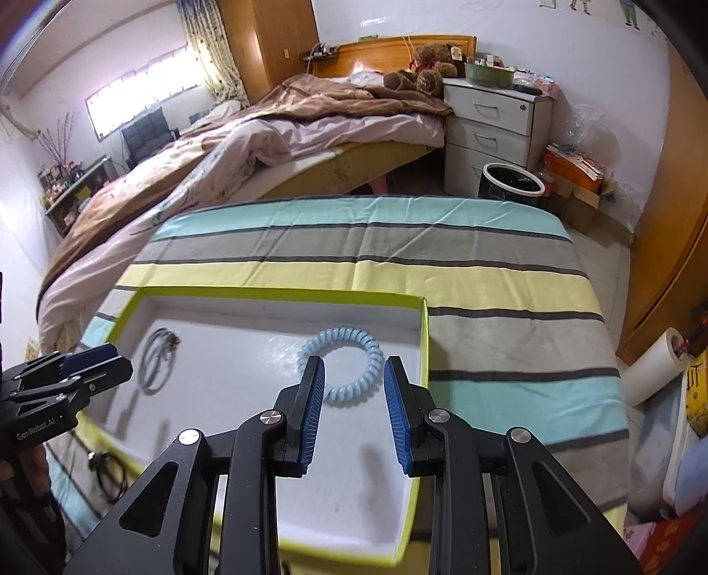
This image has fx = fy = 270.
farther from lens, the bed at pixel column 265, row 141 or the striped cloth at pixel column 486, row 283 - The bed.
the point at column 409, row 293 z distance from camera - 21.2 centimeters.
the point at column 303, row 155 vs the point at column 439, row 303 nearer - The point at column 439, row 303.
the point at column 491, row 305 vs the point at column 369, row 281 nearer camera - The point at column 491, row 305.
the point at column 151, row 391 z distance from camera - 17.7 centimeters.
